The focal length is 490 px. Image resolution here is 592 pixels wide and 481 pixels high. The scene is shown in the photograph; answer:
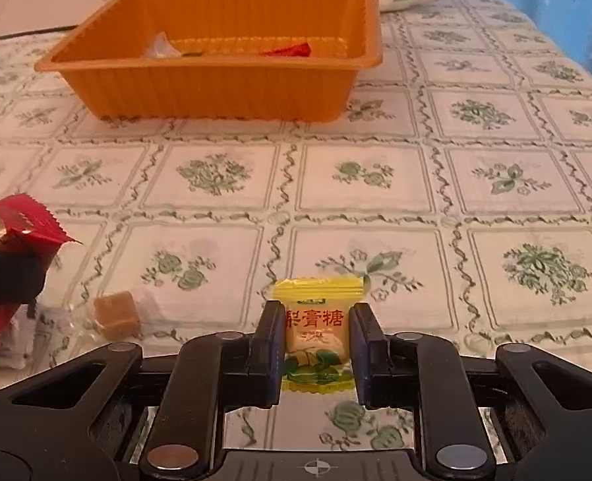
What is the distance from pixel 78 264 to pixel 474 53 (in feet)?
1.38

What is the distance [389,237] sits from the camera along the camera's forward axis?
10.83 inches

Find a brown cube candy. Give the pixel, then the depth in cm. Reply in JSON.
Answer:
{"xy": [117, 313], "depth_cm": 22.8}

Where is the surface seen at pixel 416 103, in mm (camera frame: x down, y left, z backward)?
(-113, -100, -390)

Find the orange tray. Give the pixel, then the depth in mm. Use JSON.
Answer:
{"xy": [212, 89], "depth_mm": 349}

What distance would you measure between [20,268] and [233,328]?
107 millimetres

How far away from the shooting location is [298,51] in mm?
390

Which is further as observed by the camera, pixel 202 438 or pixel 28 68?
pixel 28 68

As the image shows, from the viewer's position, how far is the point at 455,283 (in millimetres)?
246

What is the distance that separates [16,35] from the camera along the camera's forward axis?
1.985 feet

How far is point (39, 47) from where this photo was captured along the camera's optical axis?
0.56 m

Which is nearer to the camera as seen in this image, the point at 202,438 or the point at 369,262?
the point at 202,438

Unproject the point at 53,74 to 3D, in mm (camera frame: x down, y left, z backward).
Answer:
(-175, 268, -473)

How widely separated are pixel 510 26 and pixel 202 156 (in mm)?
423

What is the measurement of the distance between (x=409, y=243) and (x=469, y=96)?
194mm

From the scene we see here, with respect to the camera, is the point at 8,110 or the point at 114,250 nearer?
the point at 114,250

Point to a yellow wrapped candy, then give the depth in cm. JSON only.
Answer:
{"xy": [316, 334], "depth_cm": 13.8}

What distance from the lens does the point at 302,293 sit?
0.15 meters

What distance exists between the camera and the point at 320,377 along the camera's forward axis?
5.32 inches

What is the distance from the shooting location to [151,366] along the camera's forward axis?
3.47 inches
